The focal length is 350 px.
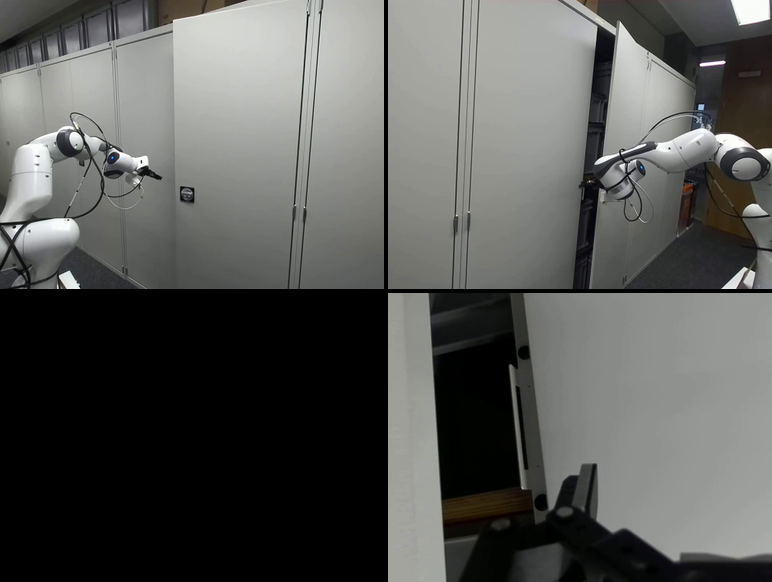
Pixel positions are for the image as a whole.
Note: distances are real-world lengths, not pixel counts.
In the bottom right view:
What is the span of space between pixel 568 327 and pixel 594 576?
27.9 centimetres

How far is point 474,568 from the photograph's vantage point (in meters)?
0.095

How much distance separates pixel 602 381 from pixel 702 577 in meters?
0.254

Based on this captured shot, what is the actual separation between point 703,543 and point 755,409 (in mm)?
119

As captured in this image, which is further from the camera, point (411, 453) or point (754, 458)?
point (754, 458)

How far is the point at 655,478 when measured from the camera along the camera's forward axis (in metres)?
0.293

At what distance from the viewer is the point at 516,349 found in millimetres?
346

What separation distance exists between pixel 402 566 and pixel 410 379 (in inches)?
3.92

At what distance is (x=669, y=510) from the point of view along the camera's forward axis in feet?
0.941

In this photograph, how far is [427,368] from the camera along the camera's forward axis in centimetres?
21.5

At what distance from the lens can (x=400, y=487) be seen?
19.9 centimetres

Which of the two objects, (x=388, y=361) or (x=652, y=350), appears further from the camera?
(x=652, y=350)

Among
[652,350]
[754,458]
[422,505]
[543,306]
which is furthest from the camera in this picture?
[543,306]

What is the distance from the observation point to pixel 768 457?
0.269m

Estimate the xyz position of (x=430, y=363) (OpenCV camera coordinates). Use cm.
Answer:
(-8.7, -4.3, 21.7)

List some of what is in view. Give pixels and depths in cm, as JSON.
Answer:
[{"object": "wooden strip", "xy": [489, 504], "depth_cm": 36.1}, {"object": "slotted metal plate", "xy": [518, 423], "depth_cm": 33.4}, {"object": "plain grey cabinet door", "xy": [688, 377], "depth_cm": 29.6}]

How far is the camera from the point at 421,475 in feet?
0.650

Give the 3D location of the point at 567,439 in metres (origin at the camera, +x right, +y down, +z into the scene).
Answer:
(-0.010, 0.002, 0.319)
